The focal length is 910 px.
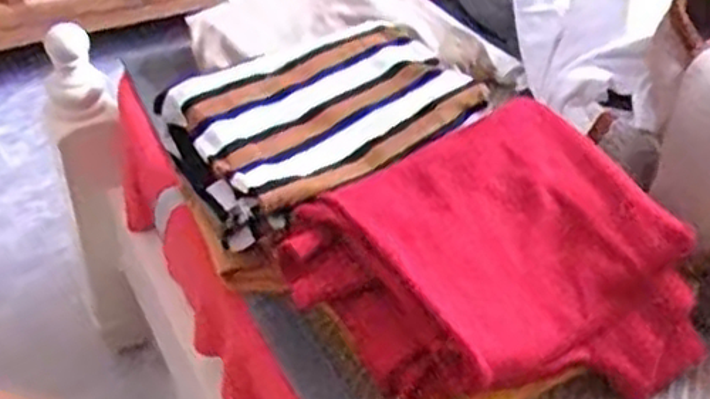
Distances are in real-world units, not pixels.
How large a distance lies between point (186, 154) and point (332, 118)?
4.98 inches

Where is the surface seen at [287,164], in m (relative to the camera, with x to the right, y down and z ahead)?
(-0.053, -0.028, 0.716)

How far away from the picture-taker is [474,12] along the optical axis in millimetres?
1116

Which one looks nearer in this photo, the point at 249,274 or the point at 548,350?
the point at 548,350

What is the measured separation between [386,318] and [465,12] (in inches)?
23.85

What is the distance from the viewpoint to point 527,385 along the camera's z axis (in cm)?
62.8

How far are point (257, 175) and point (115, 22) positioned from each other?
1096 millimetres

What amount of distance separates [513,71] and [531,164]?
13.32 inches

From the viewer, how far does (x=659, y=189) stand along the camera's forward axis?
0.692 meters

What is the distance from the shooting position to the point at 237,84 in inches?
29.58

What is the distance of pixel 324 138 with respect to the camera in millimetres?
749

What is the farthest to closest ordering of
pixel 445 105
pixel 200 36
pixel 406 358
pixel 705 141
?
pixel 200 36 → pixel 445 105 → pixel 705 141 → pixel 406 358

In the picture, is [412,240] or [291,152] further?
[291,152]

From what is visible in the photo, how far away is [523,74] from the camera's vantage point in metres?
0.960

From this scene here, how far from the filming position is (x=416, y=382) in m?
0.600

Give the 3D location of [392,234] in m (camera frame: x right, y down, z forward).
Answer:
(0.026, 0.025, 0.625)

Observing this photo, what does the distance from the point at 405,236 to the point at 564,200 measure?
115 millimetres

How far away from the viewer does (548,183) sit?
0.642m

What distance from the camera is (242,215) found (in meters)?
0.707

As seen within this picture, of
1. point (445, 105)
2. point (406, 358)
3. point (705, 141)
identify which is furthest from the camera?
point (445, 105)

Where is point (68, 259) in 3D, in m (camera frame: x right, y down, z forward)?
(-0.439, 0.092, 1.391)

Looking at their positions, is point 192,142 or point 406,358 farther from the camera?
point 192,142

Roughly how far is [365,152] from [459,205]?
0.414 ft
